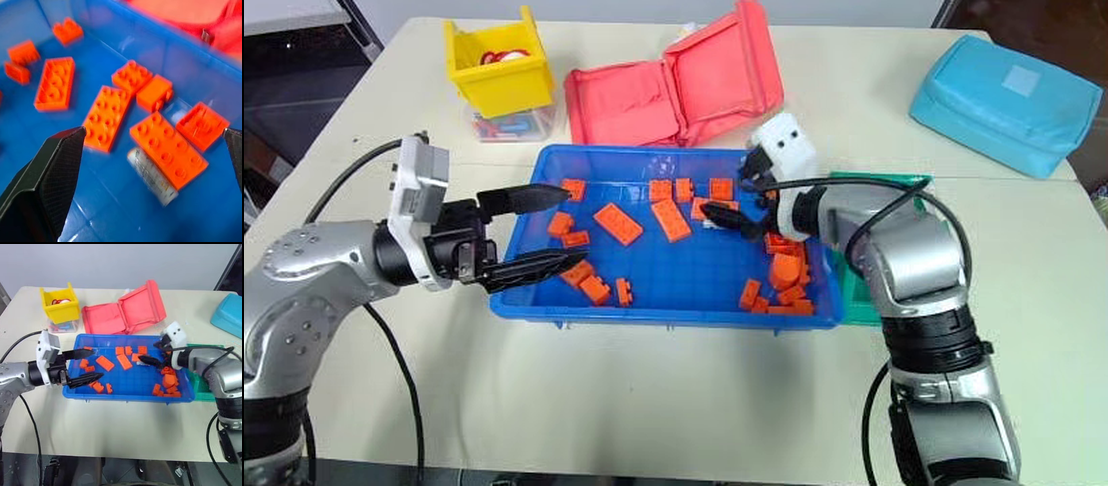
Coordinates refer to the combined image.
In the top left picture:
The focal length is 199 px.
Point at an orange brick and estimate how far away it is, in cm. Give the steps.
Pixel: (168, 149)
Endpoints: (143, 119), (194, 178)
Span in the image = sqrt((194 - 143)^2 + (178 - 119)^2) = 78 px
True span ≈ 6.1 cm
Depth = focal length * true span / span in the image = 199 * 6.1 / 78 = 15.6 cm
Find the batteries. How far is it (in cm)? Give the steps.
Pixel: (151, 174)
Endpoints: (130, 150), (171, 200)
Span in the image = sqrt((171 - 130)^2 + (200 - 150)^2) = 65 px
True span ≈ 4.9 cm
Depth = focal length * true span / span in the image = 199 * 4.9 / 65 = 15.0 cm
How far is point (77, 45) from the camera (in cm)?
24.7
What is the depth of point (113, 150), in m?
0.169
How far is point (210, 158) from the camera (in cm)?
15.6
